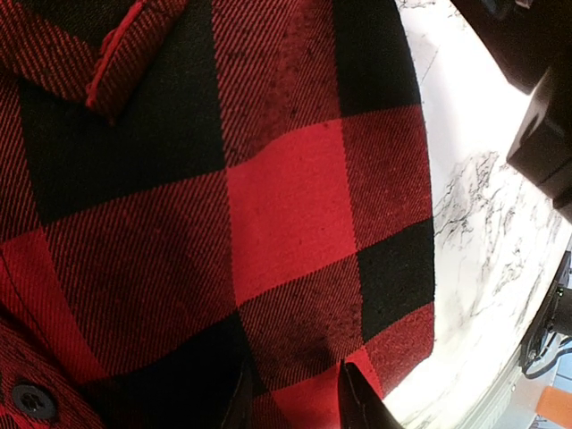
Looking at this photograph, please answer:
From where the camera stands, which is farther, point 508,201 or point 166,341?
point 508,201

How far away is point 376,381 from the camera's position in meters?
0.110

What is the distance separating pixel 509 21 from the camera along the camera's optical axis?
4.6 centimetres

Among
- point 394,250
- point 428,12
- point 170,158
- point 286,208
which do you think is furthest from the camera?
point 428,12

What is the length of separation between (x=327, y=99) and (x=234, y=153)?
3.1cm

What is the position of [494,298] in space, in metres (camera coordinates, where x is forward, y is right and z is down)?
(0.186, 0.152, 0.058)

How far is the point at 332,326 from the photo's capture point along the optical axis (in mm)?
90

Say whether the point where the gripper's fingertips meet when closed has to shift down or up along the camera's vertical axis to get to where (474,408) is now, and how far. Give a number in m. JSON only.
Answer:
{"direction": "down", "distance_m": 0.122}

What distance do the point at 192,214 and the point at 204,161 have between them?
0.036 feet

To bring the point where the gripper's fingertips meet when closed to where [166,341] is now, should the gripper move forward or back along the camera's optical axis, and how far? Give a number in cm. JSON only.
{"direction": "back", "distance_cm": 3.2}

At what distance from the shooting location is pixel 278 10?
5.8 cm

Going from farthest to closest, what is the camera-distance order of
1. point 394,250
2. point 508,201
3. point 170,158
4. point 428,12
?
point 508,201 → point 428,12 → point 394,250 → point 170,158

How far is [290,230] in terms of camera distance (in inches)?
3.03

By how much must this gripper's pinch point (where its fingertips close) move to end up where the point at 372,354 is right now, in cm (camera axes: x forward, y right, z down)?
(1.0, 2.9, -0.3)

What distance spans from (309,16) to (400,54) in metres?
0.035

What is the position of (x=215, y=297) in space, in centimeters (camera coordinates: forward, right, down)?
(6.8, -1.8, 1.8)

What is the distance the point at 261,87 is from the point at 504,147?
0.643 feet

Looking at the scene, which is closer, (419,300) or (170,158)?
(170,158)

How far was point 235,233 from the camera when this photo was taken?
0.067m

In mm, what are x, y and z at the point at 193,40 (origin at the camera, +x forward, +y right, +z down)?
(50, -19, -36)

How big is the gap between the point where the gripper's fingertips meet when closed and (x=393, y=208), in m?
0.065

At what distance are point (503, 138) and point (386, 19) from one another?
0.156m

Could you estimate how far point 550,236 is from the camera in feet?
0.835

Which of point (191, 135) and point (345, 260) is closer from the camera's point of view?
point (191, 135)

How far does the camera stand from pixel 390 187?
91 mm

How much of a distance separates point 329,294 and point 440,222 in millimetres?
86

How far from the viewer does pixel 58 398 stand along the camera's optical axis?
4.4 cm
